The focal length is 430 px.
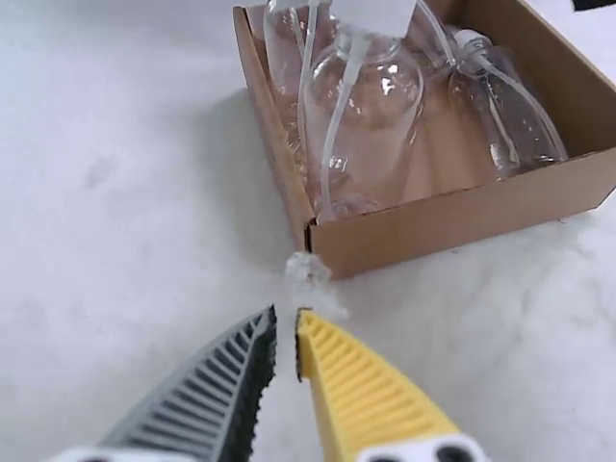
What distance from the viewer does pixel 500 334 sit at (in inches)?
7.34

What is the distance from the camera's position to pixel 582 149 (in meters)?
0.211

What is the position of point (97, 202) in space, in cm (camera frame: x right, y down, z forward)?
(-11.4, -1.6, 23.5)

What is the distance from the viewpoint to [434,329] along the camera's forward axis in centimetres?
18.9

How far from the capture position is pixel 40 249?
21.9 centimetres

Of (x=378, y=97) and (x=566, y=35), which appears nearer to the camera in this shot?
(x=378, y=97)

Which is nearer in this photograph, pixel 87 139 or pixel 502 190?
pixel 502 190

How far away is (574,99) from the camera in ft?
0.682

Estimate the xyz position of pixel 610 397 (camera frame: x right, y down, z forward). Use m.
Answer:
(0.119, 0.065, 0.170)

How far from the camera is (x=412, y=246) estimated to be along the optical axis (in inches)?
7.66

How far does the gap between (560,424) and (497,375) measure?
0.090 ft

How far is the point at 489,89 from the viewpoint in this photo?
0.257 meters

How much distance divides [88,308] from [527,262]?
8.10 inches

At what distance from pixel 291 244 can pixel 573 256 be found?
134mm

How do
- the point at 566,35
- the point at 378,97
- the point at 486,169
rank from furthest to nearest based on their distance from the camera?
the point at 566,35, the point at 486,169, the point at 378,97

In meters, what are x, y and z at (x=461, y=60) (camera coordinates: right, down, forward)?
(0.092, -0.104, 0.264)

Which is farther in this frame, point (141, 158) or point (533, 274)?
point (141, 158)

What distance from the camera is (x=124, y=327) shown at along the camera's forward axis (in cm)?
19.5

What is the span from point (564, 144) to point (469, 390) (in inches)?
5.32

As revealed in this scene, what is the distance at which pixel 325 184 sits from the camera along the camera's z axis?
162 mm

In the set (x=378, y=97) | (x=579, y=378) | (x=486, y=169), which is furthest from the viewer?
(x=486, y=169)
